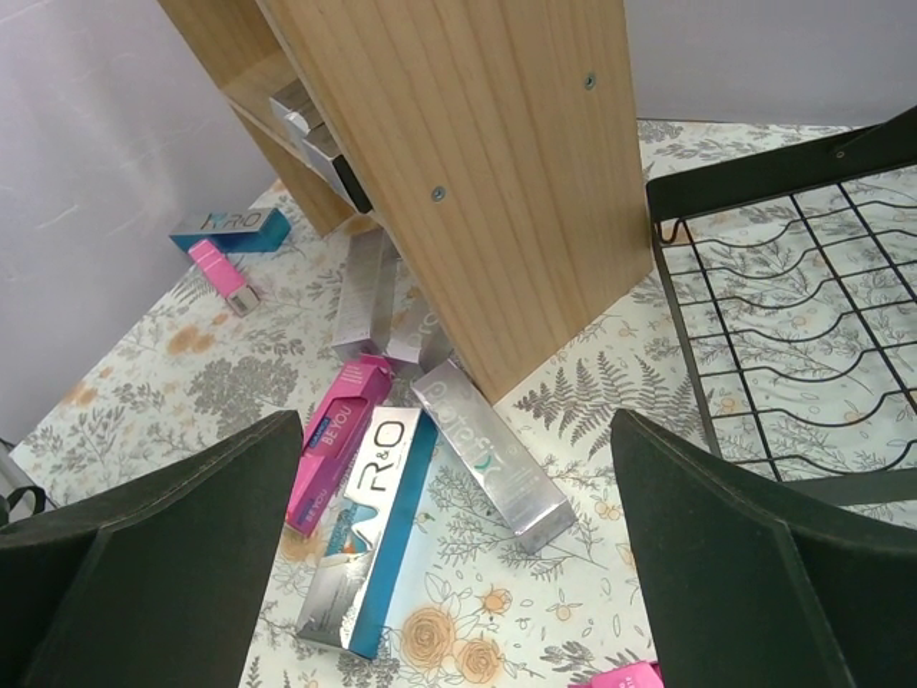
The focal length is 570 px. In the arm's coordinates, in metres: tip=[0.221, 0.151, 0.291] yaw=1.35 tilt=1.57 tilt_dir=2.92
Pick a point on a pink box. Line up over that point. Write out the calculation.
Pink box: pixel (335, 429)
Spot straight below the gripper: (609, 651)
Offset right in the image ~ -0.207 m
Offset up in the image ~ 0.188 m
Image right, in the arm's axes = (cos(yaw), sin(yaw)) = (cos(1.35), sin(1.35)) = (0.219, 0.976)
Image up, in the arm's axes = (-sin(yaw), cos(yaw)) = (-0.976, 0.219)
Move = offset right * image right + offset up * image up = -0.207 * (0.219, 0.976) + 0.188 * (-0.976, 0.219) = (-0.229, -0.161) m
Target = tip + move = (0.221, 0.151) + (-0.229, -0.161) = (-0.008, -0.010) m
Distance to move = sqrt((-0.229)**2 + (-0.161)**2) = 0.280 m
Lined up to begin with (within 0.02 m)? 0.280 >= 0.02, so no
